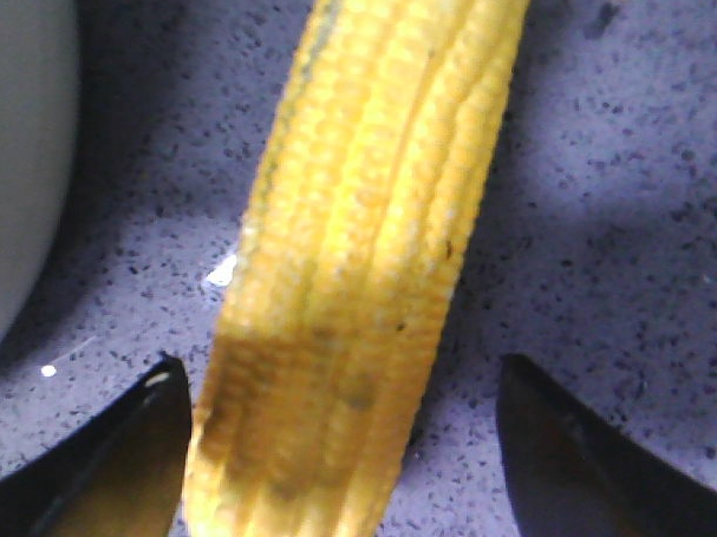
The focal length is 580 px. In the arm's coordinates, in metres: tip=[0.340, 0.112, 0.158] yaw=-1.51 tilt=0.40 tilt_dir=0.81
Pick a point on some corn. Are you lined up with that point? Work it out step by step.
Corn: at (369, 188)
Where the gripper would land: (347, 398)
Gap right in the picture: about 0.009 m
Gap up in the picture: about 0.042 m
Picture right, in the arm's axes = (cos(yaw), sin(yaw)) = (cos(-1.51), sin(-1.51)) = (0.061, -0.998)
Picture up, in the arm's axes = (-sin(yaw), cos(yaw)) = (0.998, 0.061)
Move = gap right * picture right + gap up * picture up = 0.009 * (0.061, -0.998) + 0.042 * (0.998, 0.061) = (0.042, -0.006) m
New position = tip + move = (0.340, 0.112) + (0.042, -0.006) = (0.382, 0.106) m
Length of the move = sqrt(0.042^2 + (-0.006)^2) = 0.042 m
Lined up (within 0.02 m)? 0.042 >= 0.02, so no
